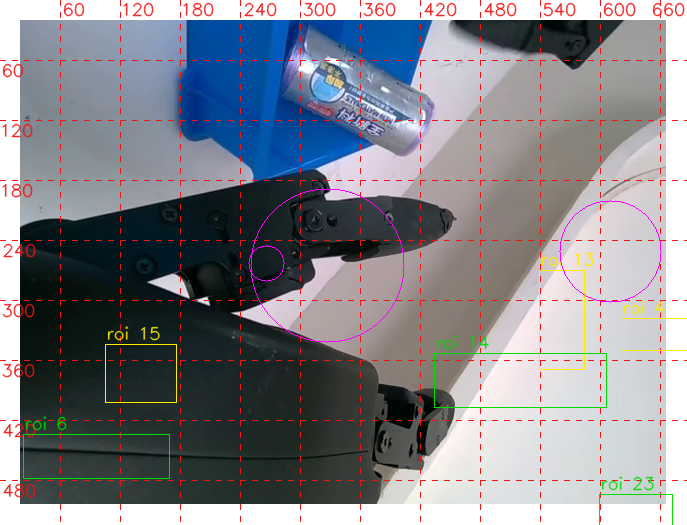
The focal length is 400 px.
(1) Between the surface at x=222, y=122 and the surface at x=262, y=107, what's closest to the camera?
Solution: In the depth comparison of the surface at x=222, y=122 and the surface at x=262, y=107, the closer one is the surface at x=262, y=107.
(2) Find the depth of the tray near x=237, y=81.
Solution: The tray near x=237, y=81 sits 207 mm from the camera.
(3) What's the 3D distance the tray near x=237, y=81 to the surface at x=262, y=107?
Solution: The vector from the tray near x=237, y=81 to the surface at x=262, y=107 has a length of 24 mm.
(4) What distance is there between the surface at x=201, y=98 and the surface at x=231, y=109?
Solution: distance from the surface at x=201, y=98 to the surface at x=231, y=109 is roughly 33 mm
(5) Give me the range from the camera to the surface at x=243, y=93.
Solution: In camera coordinates, the surface at x=243, y=93 has a depth of 207 mm.
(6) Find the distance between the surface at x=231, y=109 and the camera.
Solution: The image puts the surface at x=231, y=109 at a depth of 220 mm.
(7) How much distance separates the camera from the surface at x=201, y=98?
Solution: From where the picture was taken, the surface at x=201, y=98 is about 237 mm away.
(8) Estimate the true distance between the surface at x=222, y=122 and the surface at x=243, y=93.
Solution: The 3D distance between the surface at x=222, y=122 and the surface at x=243, y=93 comes to 34 mm.
